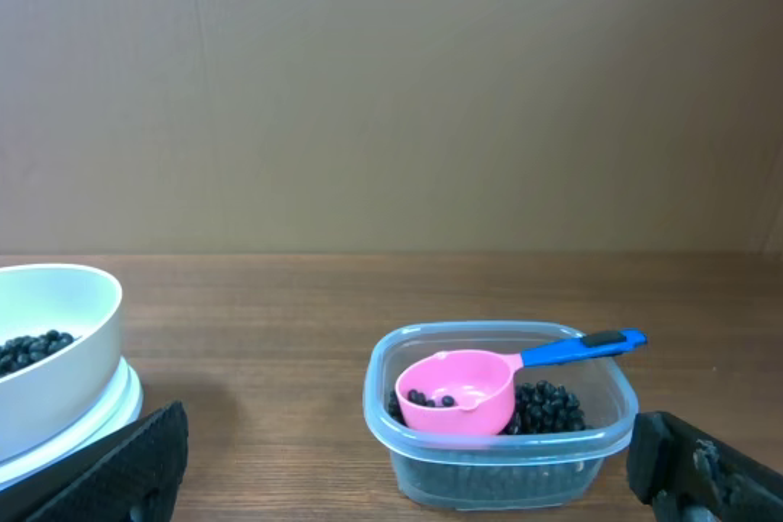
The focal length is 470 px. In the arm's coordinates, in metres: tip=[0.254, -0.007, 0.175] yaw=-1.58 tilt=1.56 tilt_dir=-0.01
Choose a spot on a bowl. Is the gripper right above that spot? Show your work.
Bowl: pixel (29, 299)
Where the gripper would land: below the image
Offset right in the image ≈ -0.294 m
Offset up in the image ≈ 0.235 m
Image right, in the arm's axes = (cos(yaw), sin(yaw)) = (cos(-1.58), sin(-1.58)) = (-0.009, -1.000)
Image up, in the arm's axes = (-sin(yaw), cos(yaw)) = (1.000, -0.009)
Move = offset right · image right + offset up · image up = -0.294 · (-0.009, -1.000) + 0.235 · (1.000, -0.009) = (0.238, 0.292) m
Goal = tip + move = (0.254, -0.007) + (0.238, 0.292) = (0.492, 0.285) m
Distance to move = √(0.238² + 0.292²) = 0.377 m
Lined up (within 0.02 m)? 0.377 ≥ 0.02, so no
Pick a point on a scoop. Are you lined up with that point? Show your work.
Scoop: pixel (464, 374)
Where the gripper would land: below the image
Offset right in the image ≈ 0.033 m
Offset up in the image ≈ 0.179 m
Image right, in the arm's axes = (cos(yaw), sin(yaw)) = (cos(-1.58), sin(-1.58)) = (-0.009, -1.000)
Image up, in the arm's axes = (-sin(yaw), cos(yaw)) = (1.000, -0.009)
Move = offset right · image right + offset up · image up = 0.033 · (-0.009, -1.000) + 0.179 · (1.000, -0.009) = (0.179, -0.035) m
Goal = tip + move = (0.254, -0.007) + (0.179, -0.035) = (0.433, -0.042) m
Distance to move = √(0.179² + (-0.035)²) = 0.182 m
Lined up (within 0.02 m)? 0.182 ≥ 0.02, so no
